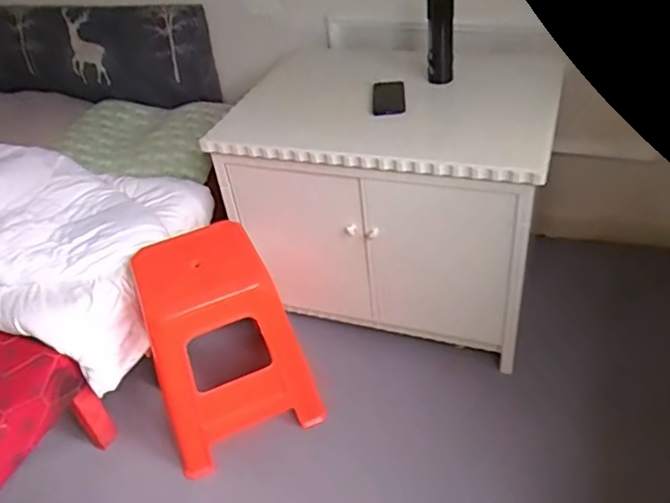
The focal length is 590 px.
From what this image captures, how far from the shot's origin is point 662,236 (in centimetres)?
177.7

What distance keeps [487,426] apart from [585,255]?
2.174ft

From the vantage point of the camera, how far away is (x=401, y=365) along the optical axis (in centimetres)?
169.9

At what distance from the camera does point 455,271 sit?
55.23 inches

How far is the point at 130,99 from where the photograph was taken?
7.448 feet

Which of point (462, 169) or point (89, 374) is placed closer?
point (462, 169)

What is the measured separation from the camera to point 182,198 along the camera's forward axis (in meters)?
1.659

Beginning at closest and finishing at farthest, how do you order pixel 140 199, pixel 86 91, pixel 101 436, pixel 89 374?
pixel 89 374, pixel 101 436, pixel 140 199, pixel 86 91

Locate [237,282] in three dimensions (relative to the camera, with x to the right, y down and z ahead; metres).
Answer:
(-0.208, 0.066, 1.251)

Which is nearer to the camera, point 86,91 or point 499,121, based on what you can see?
point 499,121

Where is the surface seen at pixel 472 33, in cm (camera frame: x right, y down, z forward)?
(33.5, -53.2, 143.1)

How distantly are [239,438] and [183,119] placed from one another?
1.109 metres

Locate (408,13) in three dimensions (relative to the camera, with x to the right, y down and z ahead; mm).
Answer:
(220, -714, 1764)

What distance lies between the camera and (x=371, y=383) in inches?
67.85

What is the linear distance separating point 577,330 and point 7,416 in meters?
1.456

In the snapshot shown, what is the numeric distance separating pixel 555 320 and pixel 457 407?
0.397 metres

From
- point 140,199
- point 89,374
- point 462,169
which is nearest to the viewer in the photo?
point 462,169

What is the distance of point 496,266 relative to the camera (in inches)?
52.74

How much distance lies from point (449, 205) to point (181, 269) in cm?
59.8

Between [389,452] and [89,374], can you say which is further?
[389,452]

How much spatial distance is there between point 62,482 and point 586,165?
1726 mm

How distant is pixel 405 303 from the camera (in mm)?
1531

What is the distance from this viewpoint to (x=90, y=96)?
7.977 ft
